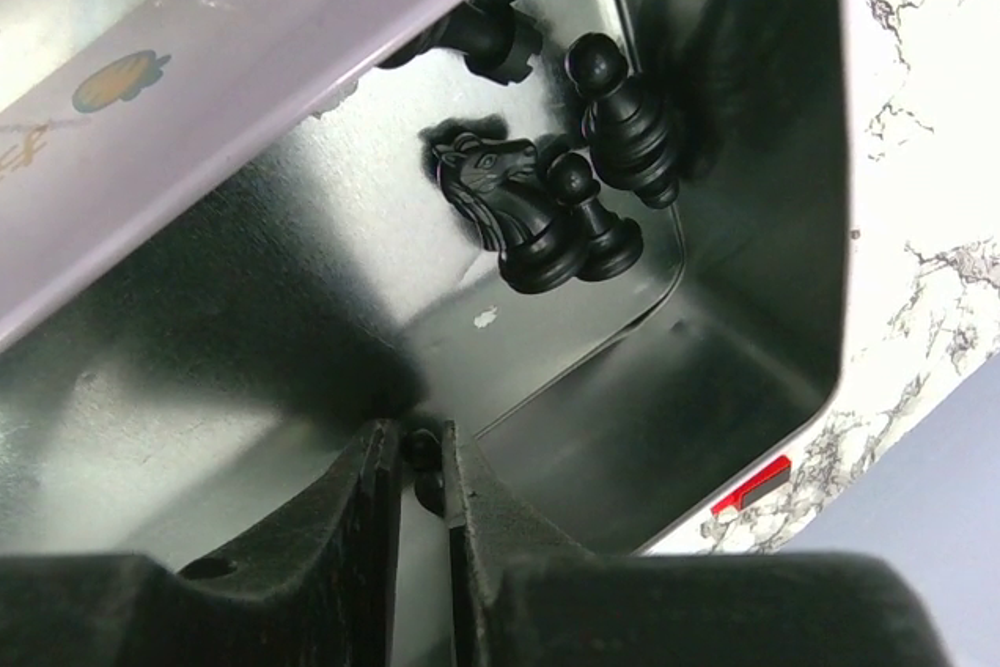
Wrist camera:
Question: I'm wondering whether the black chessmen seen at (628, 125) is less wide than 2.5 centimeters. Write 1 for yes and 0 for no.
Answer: 1

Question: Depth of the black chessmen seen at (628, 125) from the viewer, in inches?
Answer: 4.4

